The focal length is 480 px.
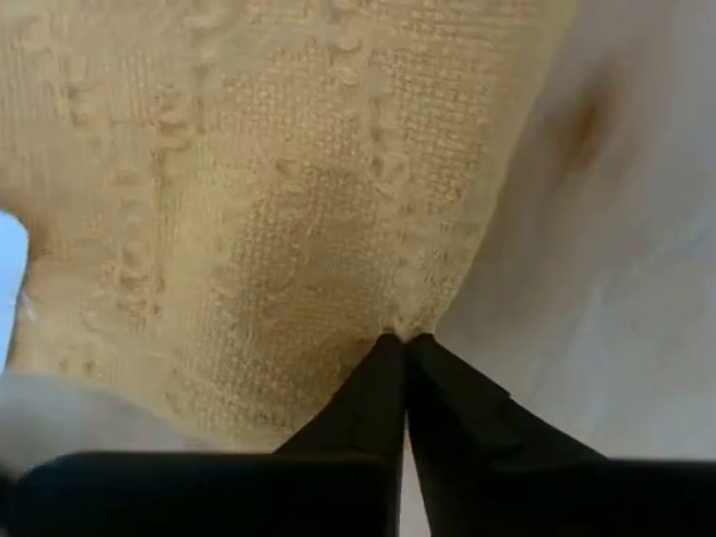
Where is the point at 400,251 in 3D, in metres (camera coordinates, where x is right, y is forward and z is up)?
(0.009, 0.109, 0.004)

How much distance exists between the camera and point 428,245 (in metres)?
0.11

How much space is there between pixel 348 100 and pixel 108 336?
88 millimetres

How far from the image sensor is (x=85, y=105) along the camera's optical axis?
0.368 ft

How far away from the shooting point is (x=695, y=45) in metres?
0.10

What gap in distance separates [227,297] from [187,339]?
0.02 meters

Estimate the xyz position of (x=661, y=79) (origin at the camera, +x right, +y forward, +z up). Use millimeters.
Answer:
(62, 99, 38)

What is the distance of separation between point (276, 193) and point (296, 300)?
25 mm

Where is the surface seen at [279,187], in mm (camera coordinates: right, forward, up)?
(-17, 106, 18)

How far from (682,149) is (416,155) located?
0.181 ft

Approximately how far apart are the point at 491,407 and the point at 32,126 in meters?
0.12

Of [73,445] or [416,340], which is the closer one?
[416,340]

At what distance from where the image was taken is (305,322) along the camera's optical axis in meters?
0.12

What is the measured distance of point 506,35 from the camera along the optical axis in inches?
3.85

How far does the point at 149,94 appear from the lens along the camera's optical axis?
0.11 m

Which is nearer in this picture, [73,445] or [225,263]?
[225,263]

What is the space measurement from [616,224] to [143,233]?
11.1 centimetres

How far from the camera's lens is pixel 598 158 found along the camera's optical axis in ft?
0.34

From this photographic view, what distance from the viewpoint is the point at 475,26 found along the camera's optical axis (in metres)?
0.10

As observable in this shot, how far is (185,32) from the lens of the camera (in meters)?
0.10

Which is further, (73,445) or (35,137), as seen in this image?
(73,445)
